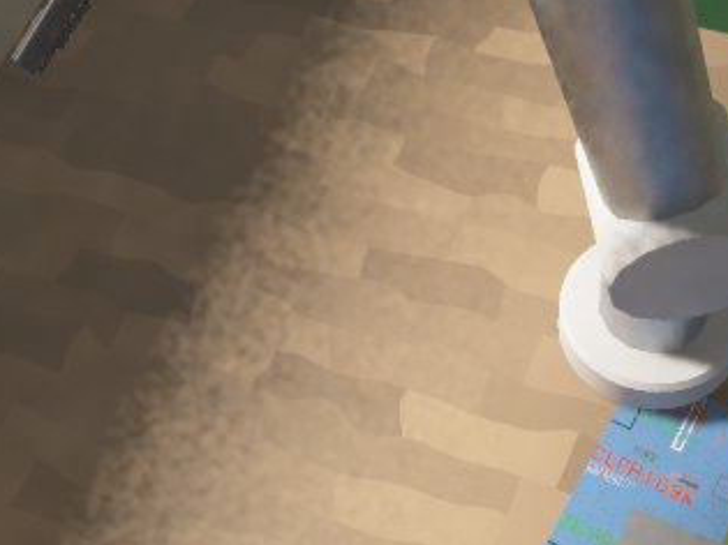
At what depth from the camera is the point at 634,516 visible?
2.653 ft

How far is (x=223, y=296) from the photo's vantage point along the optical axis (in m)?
0.93

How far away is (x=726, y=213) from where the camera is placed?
0.69m

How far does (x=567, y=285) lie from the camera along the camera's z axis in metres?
0.86

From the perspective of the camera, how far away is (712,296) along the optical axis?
737 millimetres

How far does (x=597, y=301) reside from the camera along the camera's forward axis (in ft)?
2.80

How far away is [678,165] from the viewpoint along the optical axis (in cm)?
64.6

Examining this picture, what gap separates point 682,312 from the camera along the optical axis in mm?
751
